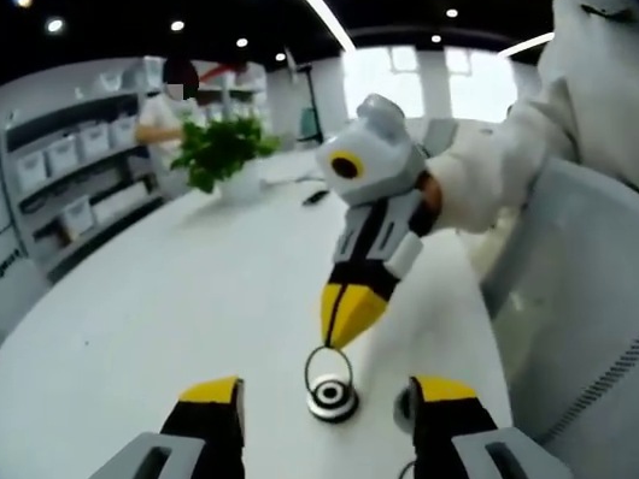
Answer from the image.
Camera-to-surface at (269, 125) range?
Answer:
443.3cm
What depth would a depth sensor at the camera report for the surface at (508, 248)?
Answer:
25.9cm
ok so the surface at (153, 93) and the surface at (381, 105), which one is further away from the camera in this shot
Answer:
The surface at (153, 93)
Say how far the surface at (142, 353) is from the surface at (153, 93).
Answer:
270.9cm
If you measured from the camera, would the surface at (142, 353) or the surface at (341, 288) be closer?
Answer:
The surface at (341, 288)
What distance separates the surface at (273, 296) from the camera?
Answer:
34.0cm
